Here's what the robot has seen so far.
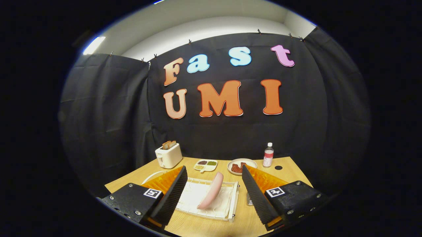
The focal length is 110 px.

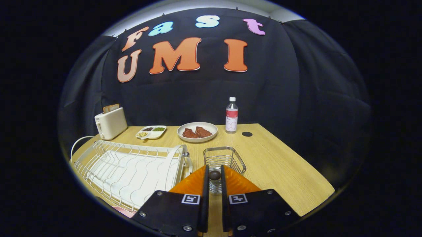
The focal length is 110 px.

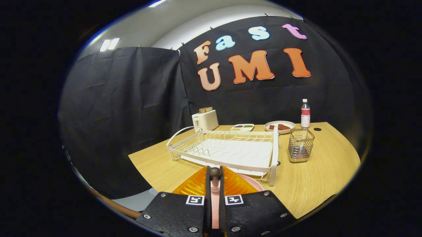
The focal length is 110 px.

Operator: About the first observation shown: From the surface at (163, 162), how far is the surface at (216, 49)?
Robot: 1124 millimetres
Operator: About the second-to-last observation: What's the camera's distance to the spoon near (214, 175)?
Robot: 124 millimetres
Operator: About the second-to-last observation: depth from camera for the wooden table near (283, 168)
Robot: 239 millimetres
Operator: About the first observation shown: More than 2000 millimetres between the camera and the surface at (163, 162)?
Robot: no
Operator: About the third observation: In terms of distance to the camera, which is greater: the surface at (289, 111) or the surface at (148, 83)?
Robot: the surface at (148, 83)
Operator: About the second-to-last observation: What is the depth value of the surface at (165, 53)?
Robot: 498 millimetres
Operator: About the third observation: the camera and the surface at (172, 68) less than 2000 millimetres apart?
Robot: yes
